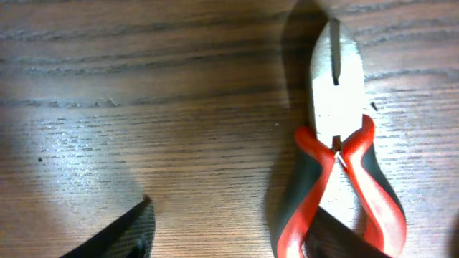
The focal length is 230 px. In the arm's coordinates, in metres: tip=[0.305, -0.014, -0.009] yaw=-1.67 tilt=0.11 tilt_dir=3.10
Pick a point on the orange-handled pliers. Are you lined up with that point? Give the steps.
Orange-handled pliers: at (341, 137)
Where the gripper would land: (226, 208)
Offset right in the image ≈ 0.034 m
Offset up in the image ≈ 0.041 m
Image right, in the arm's axes = (cos(yaw), sin(yaw)) = (cos(-1.67), sin(-1.67)) = (-0.099, -0.995)
Image up, in the arm's axes = (-sin(yaw), cos(yaw)) = (0.995, -0.099)
Move = offset right * image right + offset up * image up = 0.034 * (-0.099, -0.995) + 0.041 * (0.995, -0.099) = (0.037, -0.038) m
Target = tip + move = (0.305, -0.014) + (0.037, -0.038) = (0.342, -0.052) m
Distance to move = sqrt(0.037^2 + (-0.038)^2) = 0.053 m
Lined up (within 0.02 m)? 0.053 >= 0.02, so no
